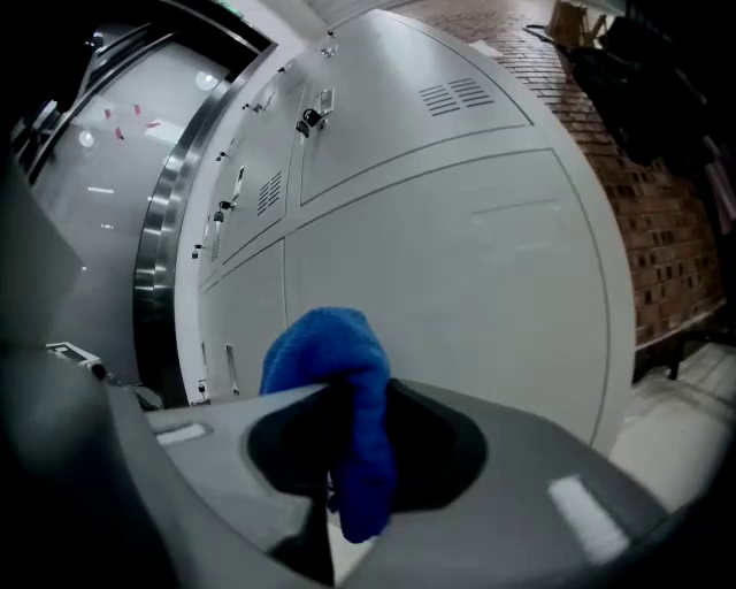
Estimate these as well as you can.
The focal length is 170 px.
By my estimate, pixel column 420, row 167 is 12.7 centimetres from the camera.
Measured from the camera, pixel column 429, row 339 is 11.8 centimetres away.
Pixel column 235, row 183 has a depth from the camera of 35.7 centimetres.
In this image, the depth of pixel column 343, row 372 is roughly 8.6 centimetres.
From where the picture was taken, pixel column 319, row 134 is about 19.7 centimetres away.
